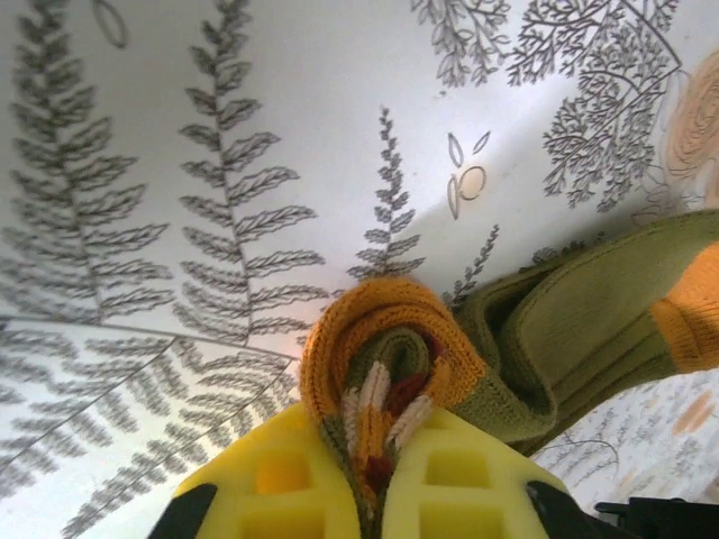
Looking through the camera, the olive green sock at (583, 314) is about 13 centimetres away.
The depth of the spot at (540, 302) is 12 centimetres.
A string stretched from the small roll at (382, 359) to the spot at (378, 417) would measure 1 centimetre.
